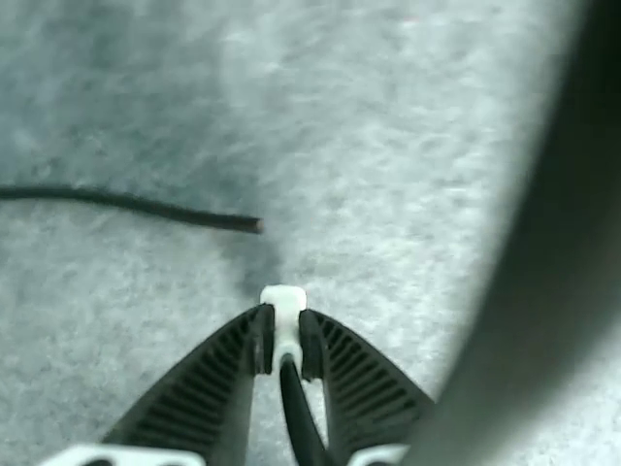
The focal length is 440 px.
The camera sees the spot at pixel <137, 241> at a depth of 15.7 centimeters.
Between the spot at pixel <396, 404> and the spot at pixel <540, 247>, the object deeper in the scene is the spot at pixel <540, 247>.
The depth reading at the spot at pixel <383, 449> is 7.5 centimeters.
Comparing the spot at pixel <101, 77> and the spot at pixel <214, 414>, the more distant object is the spot at pixel <101, 77>.
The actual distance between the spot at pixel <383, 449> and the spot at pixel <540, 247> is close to 11.3 centimeters.
